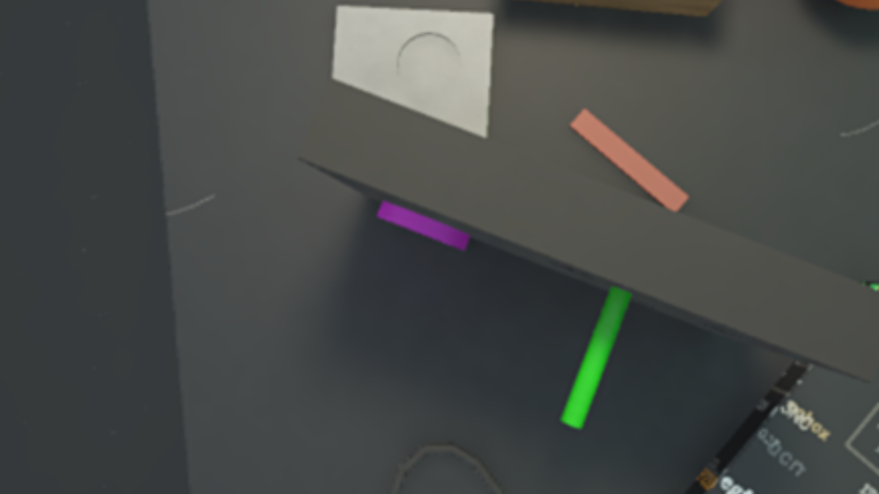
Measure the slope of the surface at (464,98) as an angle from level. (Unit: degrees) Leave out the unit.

0

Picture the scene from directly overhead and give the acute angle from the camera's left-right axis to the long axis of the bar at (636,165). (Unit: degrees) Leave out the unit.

41

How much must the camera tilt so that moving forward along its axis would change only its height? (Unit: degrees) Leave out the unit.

3

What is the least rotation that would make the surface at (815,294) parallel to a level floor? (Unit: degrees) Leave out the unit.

0

